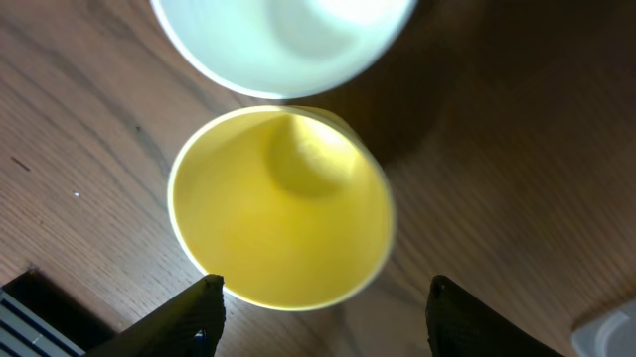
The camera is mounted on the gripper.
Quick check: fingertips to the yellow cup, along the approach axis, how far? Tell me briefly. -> 3.1 inches more.
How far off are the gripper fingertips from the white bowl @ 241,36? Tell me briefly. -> Looks like 4.0 inches.
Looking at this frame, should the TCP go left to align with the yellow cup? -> yes
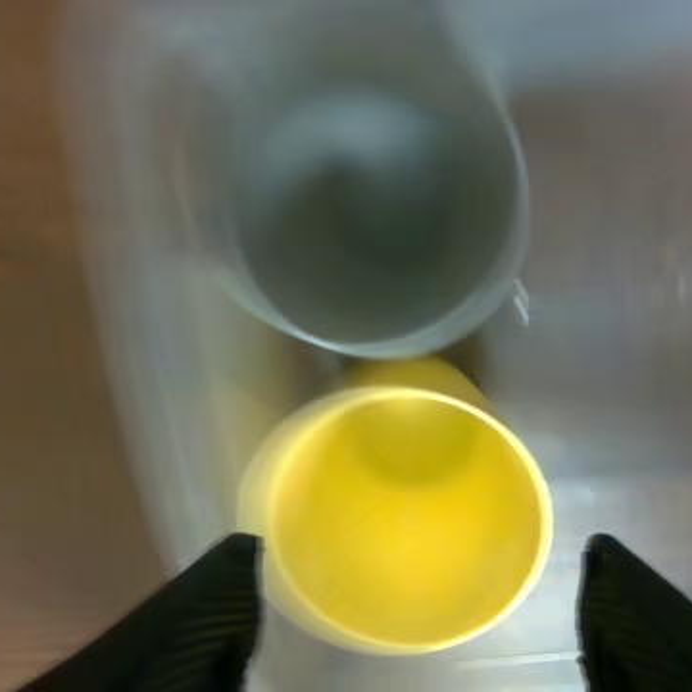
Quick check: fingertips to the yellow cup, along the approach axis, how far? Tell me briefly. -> 4.9 inches more.
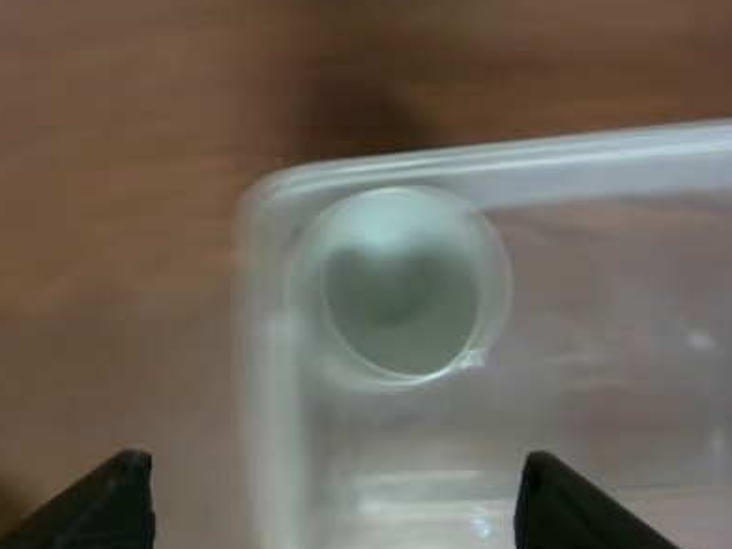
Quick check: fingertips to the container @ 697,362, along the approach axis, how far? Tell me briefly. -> 7.6 inches more.
